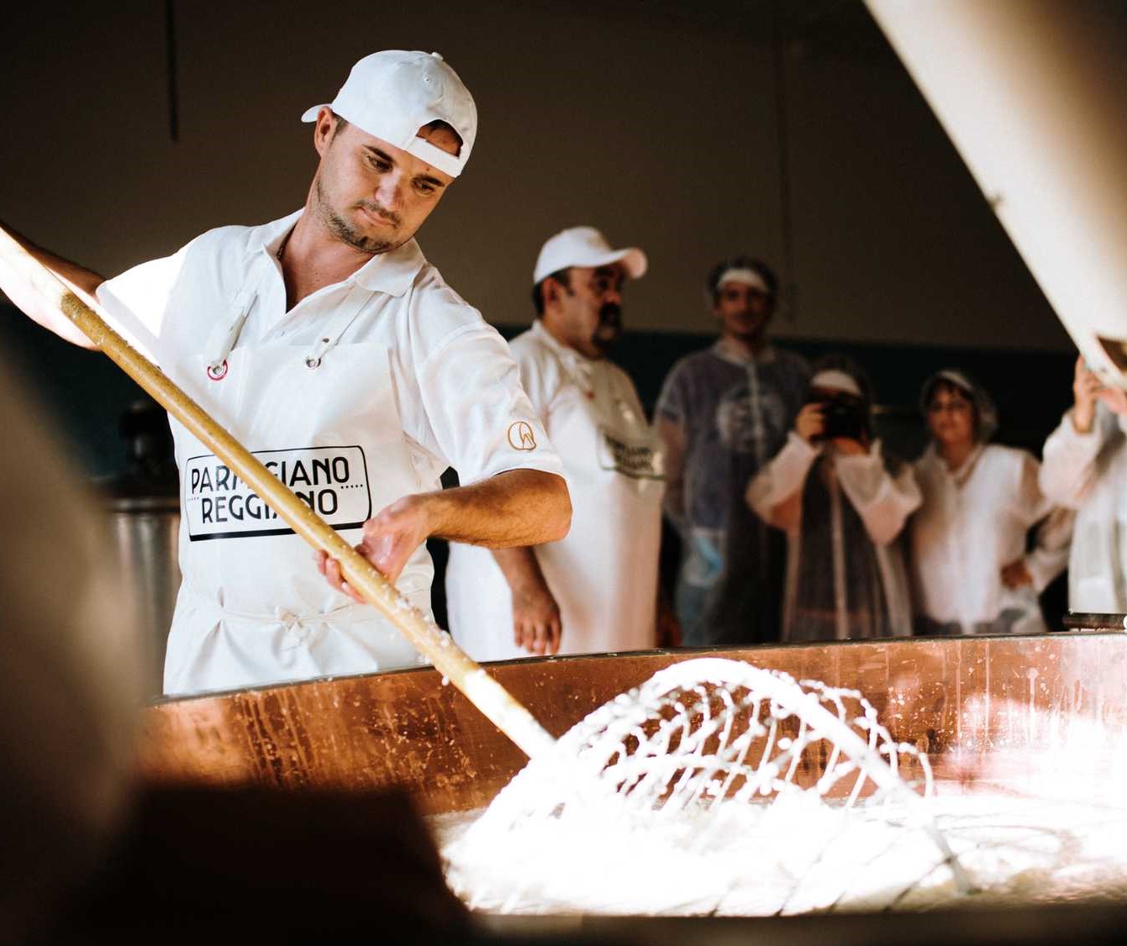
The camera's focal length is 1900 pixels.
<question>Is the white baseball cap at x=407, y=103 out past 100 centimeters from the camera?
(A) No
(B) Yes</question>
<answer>(B)</answer>
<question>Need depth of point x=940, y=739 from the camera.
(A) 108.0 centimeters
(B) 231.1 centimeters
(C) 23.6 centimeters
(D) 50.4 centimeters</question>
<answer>(B)</answer>
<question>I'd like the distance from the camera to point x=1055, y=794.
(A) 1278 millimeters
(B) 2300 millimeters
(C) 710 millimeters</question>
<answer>(B)</answer>
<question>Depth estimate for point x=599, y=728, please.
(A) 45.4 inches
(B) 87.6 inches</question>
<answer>(B)</answer>
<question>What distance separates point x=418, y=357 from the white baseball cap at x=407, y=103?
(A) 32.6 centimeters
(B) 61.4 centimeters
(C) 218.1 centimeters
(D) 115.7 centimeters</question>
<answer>(A)</answer>
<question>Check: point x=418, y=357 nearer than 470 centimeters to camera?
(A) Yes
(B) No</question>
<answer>(A)</answer>
